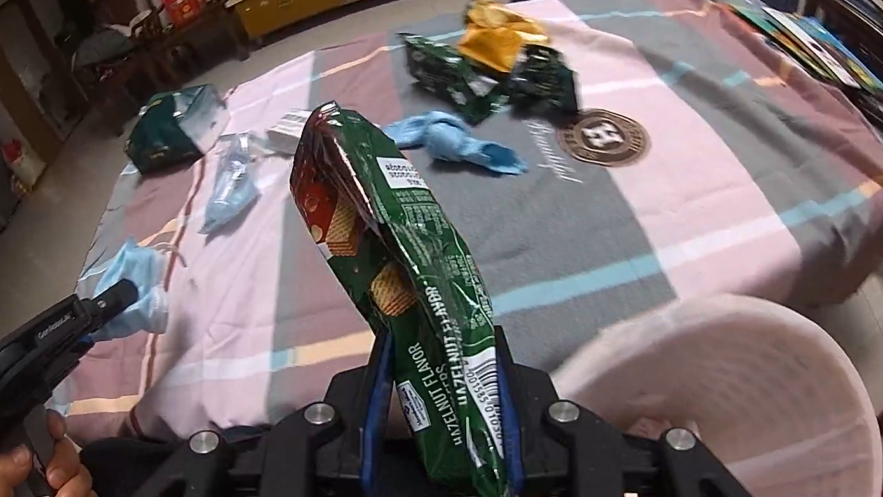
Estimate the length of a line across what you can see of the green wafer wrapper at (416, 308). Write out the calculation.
Actual size ≈ 3.4 cm
Edge pixels: (373, 330), (481, 277)
Size in pixels = sqrt((481 - 373)^2 + (330 - 277)^2) = 120 px
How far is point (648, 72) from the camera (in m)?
0.367
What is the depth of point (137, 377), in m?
0.258
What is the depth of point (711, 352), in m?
0.221
